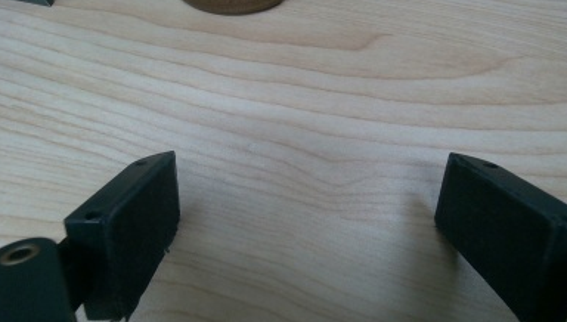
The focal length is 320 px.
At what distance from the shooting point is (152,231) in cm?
7.3

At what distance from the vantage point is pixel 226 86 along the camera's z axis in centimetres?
12.5

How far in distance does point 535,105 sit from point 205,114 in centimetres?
12.5

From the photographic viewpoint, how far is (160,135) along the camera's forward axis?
0.378 ft

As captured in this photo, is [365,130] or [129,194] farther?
[365,130]

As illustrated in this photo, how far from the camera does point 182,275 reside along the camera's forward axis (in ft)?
0.31

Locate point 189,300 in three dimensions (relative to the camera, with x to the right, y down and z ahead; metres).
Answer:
(-0.027, 0.040, 0.091)

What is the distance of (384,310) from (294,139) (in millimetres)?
60

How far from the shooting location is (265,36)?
13.7 centimetres

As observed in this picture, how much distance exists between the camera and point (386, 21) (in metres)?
0.14

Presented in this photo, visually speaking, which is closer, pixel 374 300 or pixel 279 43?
pixel 374 300

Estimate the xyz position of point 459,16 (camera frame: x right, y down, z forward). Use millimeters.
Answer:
(79, -65, 144)

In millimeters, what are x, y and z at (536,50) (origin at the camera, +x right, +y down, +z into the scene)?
(106, -46, 136)

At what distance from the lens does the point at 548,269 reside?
0.197 feet

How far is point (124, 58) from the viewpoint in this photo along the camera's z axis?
0.431ft

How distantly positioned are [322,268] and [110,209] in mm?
61

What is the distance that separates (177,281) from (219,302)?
0.045 feet

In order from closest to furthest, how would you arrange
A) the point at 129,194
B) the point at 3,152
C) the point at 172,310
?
the point at 129,194
the point at 172,310
the point at 3,152

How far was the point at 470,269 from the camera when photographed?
96mm

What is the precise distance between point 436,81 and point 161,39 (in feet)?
0.38

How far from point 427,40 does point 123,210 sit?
135 millimetres

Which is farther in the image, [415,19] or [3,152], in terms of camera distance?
[415,19]

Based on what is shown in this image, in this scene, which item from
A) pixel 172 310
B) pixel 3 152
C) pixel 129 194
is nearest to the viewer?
pixel 129 194
